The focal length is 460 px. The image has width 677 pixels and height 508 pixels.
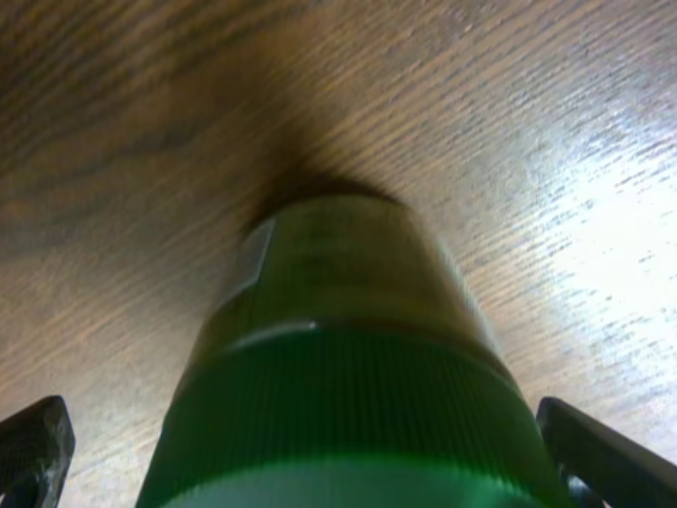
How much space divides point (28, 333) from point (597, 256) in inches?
6.98

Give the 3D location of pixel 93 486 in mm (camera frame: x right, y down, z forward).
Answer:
(-99, 94, 178)

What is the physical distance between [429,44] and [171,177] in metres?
0.073

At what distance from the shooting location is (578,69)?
4.38 inches

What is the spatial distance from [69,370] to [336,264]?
0.390ft

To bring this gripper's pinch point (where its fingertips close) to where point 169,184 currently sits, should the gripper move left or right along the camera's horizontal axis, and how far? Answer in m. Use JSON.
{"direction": "left", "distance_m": 0.039}

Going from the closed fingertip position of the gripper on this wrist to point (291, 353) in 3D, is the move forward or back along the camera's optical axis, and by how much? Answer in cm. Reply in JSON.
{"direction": "back", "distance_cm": 2.8}

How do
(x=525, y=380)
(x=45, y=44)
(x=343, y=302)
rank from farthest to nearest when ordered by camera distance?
(x=525, y=380) > (x=45, y=44) > (x=343, y=302)

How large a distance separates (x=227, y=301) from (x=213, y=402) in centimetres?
3.0

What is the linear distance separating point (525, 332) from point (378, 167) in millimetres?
71

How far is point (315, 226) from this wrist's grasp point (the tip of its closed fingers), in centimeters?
4.2

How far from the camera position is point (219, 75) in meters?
0.109

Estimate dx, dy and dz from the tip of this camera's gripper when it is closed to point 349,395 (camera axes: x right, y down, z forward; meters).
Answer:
(0.009, -0.016, -0.036)

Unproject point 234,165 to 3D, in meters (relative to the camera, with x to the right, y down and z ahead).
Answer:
(-0.028, -0.023, 0.120)

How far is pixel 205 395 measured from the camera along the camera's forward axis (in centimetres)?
6.7

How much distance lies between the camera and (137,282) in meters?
0.135

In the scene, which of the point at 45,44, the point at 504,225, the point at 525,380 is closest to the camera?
the point at 45,44

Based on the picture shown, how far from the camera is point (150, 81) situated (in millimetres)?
109

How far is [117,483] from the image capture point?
0.583ft

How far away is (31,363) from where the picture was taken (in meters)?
0.149

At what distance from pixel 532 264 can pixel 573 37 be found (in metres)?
0.059

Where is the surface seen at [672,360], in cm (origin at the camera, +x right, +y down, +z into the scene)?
(10.5, 3.4, 15.2)

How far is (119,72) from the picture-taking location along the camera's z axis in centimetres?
10.8

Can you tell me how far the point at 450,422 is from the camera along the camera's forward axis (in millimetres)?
59

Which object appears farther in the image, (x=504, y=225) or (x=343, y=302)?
(x=504, y=225)

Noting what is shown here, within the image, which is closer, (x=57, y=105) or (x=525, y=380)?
(x=57, y=105)

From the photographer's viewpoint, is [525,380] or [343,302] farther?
[525,380]
